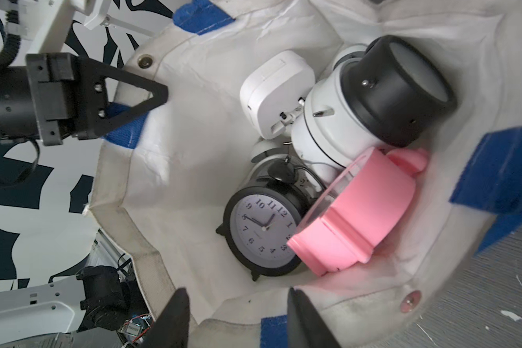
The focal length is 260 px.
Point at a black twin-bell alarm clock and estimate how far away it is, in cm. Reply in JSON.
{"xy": [260, 230], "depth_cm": 29.8}
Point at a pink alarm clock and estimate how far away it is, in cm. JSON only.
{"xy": [361, 206], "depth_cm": 18.9}
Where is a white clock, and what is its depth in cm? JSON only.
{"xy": [272, 92], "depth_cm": 25.9}
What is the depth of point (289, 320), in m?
0.09
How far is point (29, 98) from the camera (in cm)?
21.2
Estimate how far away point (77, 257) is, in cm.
72.9
